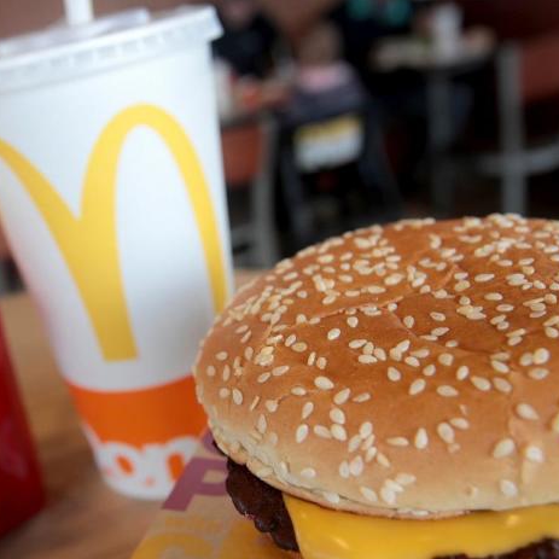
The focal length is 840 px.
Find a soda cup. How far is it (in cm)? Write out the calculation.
Position in the image: (110, 214)
Opposite edges: (77, 25), (161, 496)
Apparent size = sqrt((161 - 77)^2 + (496 - 25)^2) = 478 px
Real size ≈ 13.7 cm
Depth = focal length * real size / apparent size = 840 * 13.7 / 478 = 24.1 cm
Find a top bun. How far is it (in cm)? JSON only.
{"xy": [470, 365], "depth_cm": 17.5}
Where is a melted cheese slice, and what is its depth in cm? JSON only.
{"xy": [523, 527], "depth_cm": 17.1}
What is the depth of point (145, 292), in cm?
24.6
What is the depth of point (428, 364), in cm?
17.8
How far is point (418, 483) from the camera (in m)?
0.168
